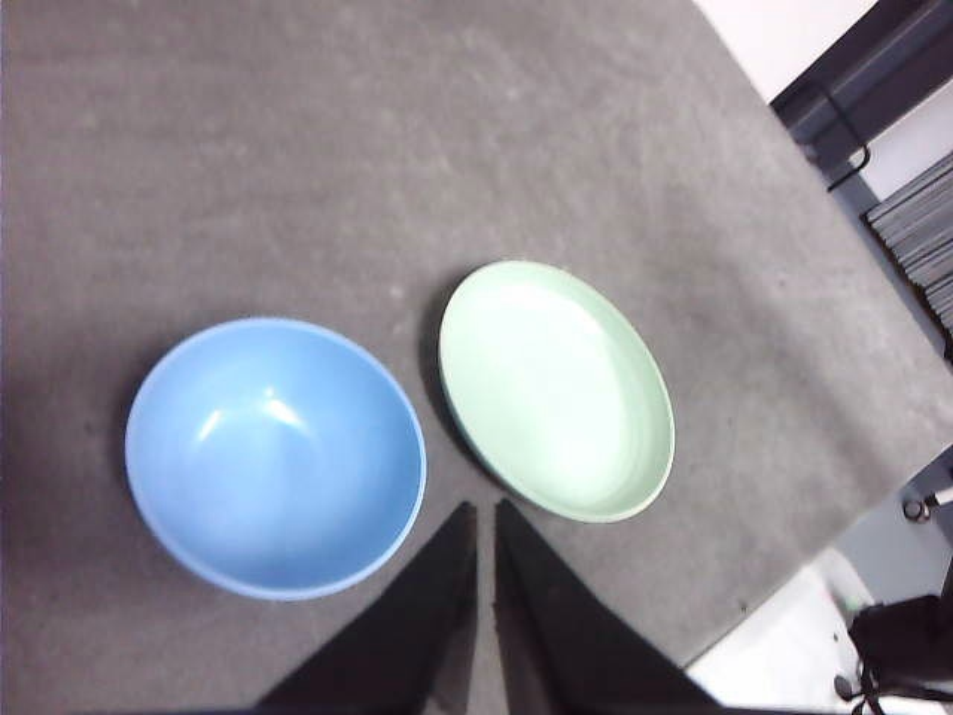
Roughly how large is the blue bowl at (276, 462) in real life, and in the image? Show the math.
True size ~ 14.4 cm
Edges: (127, 459), (425, 459)
Size in pixels = 425 - 127 = 298 px
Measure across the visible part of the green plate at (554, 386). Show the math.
True size ~ 19.8 cm
Edges: (475, 271), (636, 511)
Size in pixels = sqrt((636 - 475)**2 + (511 - 271)**2) = 289 px
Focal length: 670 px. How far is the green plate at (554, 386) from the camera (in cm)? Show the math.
Distance = focal length * true size / size in pixels = 670 * 19.8 / 289 = 45.9 cm
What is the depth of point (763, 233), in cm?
81.3
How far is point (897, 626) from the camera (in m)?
0.504
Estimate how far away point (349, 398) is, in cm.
37.9
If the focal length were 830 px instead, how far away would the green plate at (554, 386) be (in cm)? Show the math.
Distance = focal length * true size / size in pixels = 830 * 19.8 / 289 = 56.9 cm
